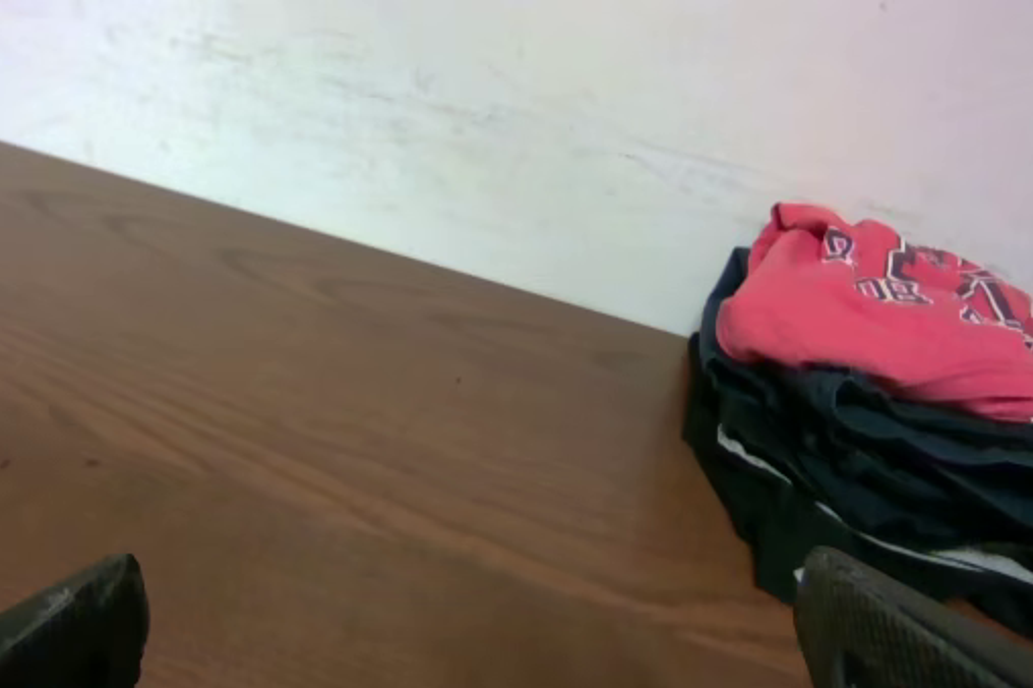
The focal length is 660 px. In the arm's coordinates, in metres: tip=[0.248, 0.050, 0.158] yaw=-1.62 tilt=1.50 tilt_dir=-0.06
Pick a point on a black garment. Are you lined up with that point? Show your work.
Black garment: at (781, 520)
Where the gripper would land if lowered straight down: below the image
Offset right in the image ≈ 0.203 m
Offset up in the image ≈ 0.215 m
Image right, in the arm's axes = (cos(yaw), sin(yaw)) = (cos(-1.62), sin(-1.62)) = (-0.049, -0.999)
Image up, in the arm's axes = (-sin(yaw), cos(yaw)) = (0.999, -0.049)
Move = offset right × image right + offset up × image up = 0.203 × (-0.049, -0.999) + 0.215 × (0.999, -0.049) = (0.205, -0.213) m
Target = tip + move = (0.248, 0.050) + (0.205, -0.213) = (0.453, -0.163) m
Length of the move = √(0.205² + (-0.213)²) = 0.296 m
Lined up (within 0.02 m)? 0.296 ≥ 0.02, so no
